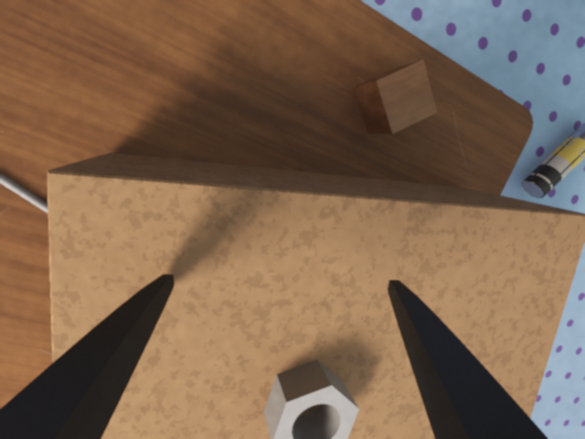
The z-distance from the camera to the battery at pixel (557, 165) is 26.1 centimetres.
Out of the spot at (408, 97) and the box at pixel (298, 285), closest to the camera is the box at pixel (298, 285).
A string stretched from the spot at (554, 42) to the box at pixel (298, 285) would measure 26.5 centimetres.
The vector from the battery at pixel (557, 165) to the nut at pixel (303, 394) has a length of 25.2 centimetres.
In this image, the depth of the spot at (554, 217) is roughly 17.0 centimetres.
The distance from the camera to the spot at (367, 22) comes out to 21.5 centimetres.
